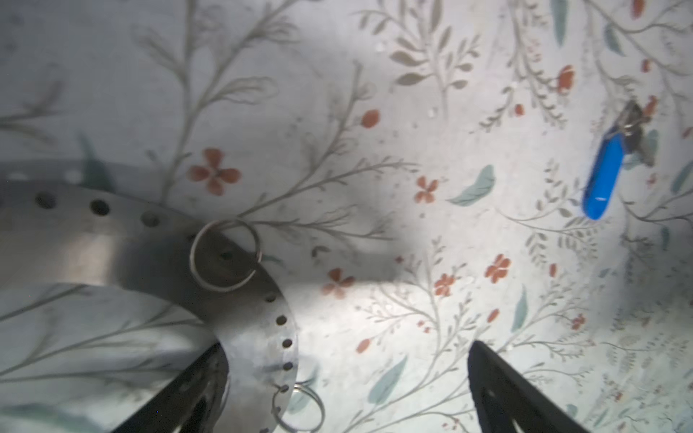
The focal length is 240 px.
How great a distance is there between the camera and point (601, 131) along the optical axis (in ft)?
0.442

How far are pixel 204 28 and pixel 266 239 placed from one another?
6.4 cm

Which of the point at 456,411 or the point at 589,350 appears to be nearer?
the point at 456,411

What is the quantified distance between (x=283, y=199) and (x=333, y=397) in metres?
0.097

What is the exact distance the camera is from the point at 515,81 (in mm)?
109

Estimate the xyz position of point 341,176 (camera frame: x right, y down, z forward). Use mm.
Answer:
(-2, -14, 95)

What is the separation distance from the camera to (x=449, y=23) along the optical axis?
0.305 ft

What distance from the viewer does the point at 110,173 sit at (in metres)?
0.072

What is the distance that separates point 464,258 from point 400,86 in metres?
0.084

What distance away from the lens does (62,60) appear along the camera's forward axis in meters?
0.063

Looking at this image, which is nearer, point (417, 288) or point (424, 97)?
point (424, 97)

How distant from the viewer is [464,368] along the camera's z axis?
0.149 meters

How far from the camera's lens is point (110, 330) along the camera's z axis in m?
0.082

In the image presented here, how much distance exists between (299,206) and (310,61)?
0.047 metres

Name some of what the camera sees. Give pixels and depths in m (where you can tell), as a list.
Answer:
- blue-tagged key [601, 175]: 0.139 m
- keyring [258, 251]

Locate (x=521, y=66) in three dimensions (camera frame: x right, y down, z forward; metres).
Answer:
(0.077, -0.062, 0.108)

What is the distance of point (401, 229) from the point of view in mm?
109
